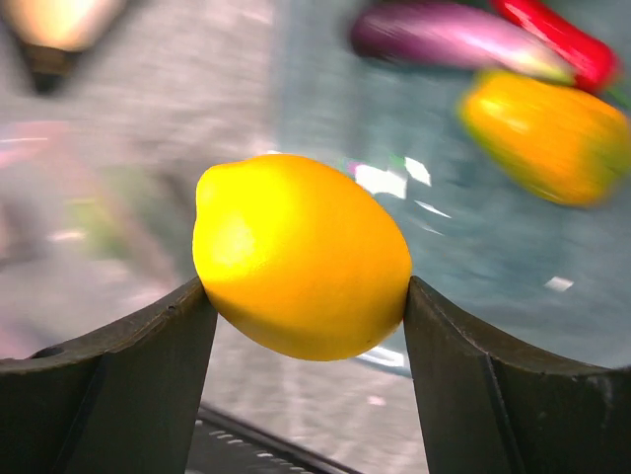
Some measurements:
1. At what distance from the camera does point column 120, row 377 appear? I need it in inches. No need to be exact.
The depth is 3 inches.
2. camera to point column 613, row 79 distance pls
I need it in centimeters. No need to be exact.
It's 26 centimeters away.
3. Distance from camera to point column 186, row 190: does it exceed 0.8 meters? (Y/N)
N.
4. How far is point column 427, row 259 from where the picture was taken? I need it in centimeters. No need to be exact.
32 centimeters.
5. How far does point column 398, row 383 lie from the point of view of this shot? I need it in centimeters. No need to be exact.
34 centimeters or so.
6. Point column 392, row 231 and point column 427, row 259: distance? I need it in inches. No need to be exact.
Straight line: 8 inches.
